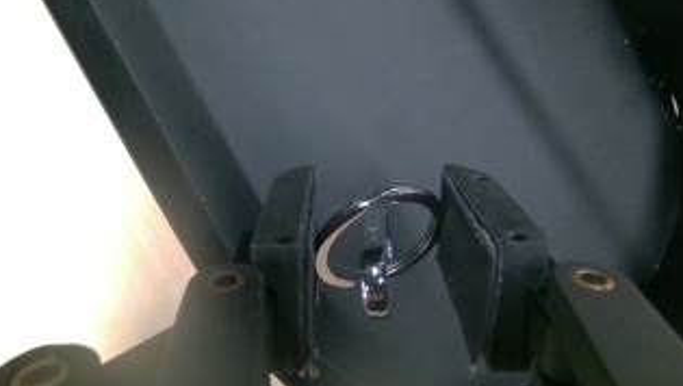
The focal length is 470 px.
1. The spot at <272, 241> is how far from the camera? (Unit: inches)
The z-distance from the camera to the spot at <272, 241> is 3.0 in.
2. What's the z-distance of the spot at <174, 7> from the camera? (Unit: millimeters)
The spot at <174, 7> sits 149 mm from the camera.
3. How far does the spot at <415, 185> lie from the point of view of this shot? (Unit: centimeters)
In camera coordinates, the spot at <415, 185> has a depth of 15.3 cm.
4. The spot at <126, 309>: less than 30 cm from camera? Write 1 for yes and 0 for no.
1
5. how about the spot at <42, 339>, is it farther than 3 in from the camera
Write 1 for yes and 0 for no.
1
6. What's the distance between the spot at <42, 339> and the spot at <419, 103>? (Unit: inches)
The 3D distance between the spot at <42, 339> and the spot at <419, 103> comes to 5.8 in.
